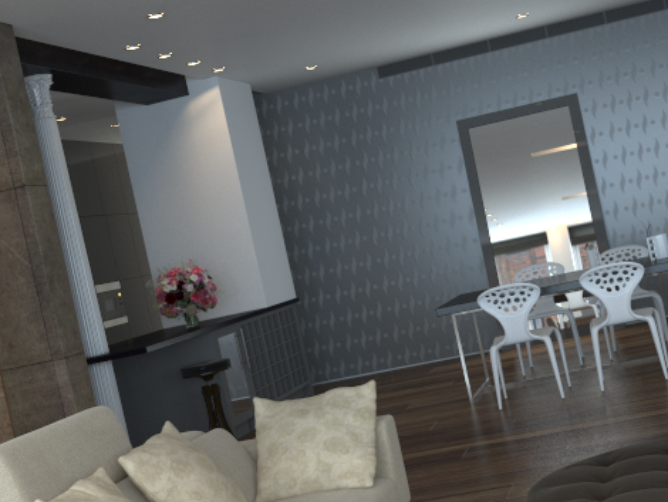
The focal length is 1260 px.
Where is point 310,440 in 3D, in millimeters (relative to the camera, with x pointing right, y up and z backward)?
(-91, -742, -4952)

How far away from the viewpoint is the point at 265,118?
506 inches

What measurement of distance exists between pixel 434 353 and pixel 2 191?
241 inches

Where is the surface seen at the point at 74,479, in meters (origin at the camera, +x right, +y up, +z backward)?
(-0.81, -0.72, -3.98)

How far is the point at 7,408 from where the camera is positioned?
741 centimetres

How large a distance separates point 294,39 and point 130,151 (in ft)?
6.95

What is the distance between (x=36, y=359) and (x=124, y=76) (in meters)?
3.15

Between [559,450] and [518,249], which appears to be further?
[518,249]

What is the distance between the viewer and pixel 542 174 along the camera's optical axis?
12.1 metres

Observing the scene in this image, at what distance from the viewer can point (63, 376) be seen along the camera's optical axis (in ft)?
24.0

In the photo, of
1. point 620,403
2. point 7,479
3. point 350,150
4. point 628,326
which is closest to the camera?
point 7,479

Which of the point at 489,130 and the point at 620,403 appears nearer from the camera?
the point at 620,403

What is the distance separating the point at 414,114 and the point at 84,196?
358 cm

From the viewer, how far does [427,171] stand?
12.5 metres

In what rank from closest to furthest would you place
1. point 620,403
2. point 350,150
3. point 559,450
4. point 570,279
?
point 559,450 < point 620,403 < point 570,279 < point 350,150

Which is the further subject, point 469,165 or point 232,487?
point 469,165

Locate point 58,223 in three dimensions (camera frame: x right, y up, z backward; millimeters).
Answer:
(-1881, 184, -8759)

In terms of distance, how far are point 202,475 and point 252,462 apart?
84 cm

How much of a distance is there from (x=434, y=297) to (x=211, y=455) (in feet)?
25.6

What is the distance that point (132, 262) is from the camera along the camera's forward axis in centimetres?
1414

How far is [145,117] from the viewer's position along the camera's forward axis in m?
11.2

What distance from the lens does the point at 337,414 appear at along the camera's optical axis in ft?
16.5

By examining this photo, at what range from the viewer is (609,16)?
11963mm
